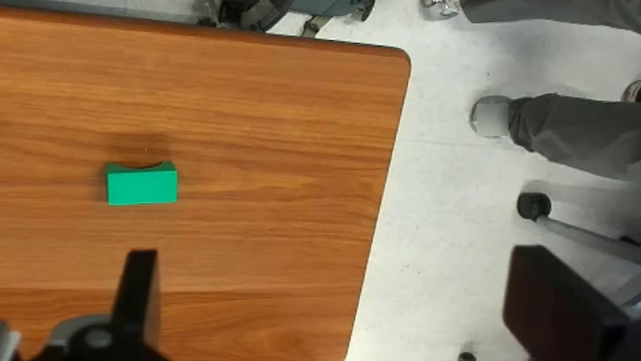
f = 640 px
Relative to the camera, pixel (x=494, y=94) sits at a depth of 4.8 ft.
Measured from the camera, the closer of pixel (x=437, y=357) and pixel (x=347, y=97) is pixel (x=347, y=97).
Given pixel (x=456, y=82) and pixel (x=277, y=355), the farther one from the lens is pixel (x=456, y=82).
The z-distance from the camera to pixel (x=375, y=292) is 5.1 ft.
